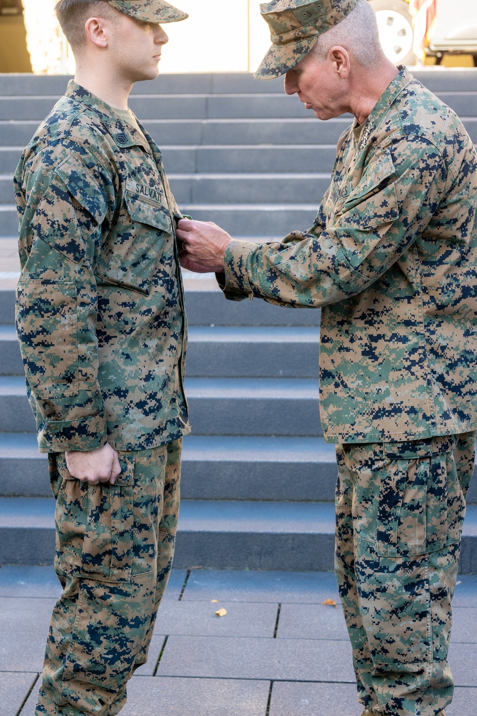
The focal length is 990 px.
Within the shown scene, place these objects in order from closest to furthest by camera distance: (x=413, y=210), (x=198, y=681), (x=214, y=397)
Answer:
(x=413, y=210) < (x=198, y=681) < (x=214, y=397)

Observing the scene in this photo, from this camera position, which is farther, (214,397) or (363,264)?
(214,397)

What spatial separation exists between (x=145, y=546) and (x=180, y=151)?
5.20 metres

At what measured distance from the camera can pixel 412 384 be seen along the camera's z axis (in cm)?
241

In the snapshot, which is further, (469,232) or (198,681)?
(198,681)

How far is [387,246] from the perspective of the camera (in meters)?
2.30

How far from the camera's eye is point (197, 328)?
205 inches

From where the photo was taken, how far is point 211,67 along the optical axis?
32.7 ft

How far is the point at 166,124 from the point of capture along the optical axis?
25.3 feet

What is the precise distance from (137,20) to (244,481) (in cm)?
238

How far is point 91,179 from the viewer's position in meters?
2.27

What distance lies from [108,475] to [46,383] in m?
0.27

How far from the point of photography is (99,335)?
7.88 feet

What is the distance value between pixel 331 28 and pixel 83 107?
0.62 m

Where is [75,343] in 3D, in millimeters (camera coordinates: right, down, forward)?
(-372, -32, 2272)

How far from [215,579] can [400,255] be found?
2.02 m

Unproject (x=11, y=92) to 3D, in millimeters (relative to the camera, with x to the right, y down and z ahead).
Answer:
(-1922, -2253, 8526)

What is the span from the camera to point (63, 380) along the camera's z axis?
2287 mm

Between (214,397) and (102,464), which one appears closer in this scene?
(102,464)

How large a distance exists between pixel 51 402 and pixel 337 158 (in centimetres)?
101

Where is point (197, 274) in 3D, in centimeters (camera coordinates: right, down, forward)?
(-24, -49, 591)

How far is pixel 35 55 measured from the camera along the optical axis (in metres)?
10.5

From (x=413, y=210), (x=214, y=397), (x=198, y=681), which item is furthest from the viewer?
(x=214, y=397)
